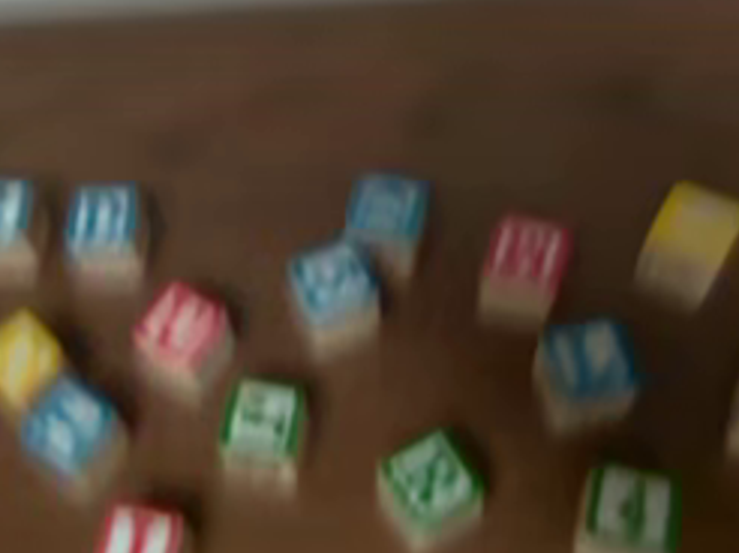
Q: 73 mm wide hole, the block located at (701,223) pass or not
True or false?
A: true
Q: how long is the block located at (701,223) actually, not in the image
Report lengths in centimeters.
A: about 5.0 cm
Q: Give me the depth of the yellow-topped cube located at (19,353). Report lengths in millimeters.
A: about 417 mm
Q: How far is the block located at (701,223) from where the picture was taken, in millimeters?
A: about 399 mm
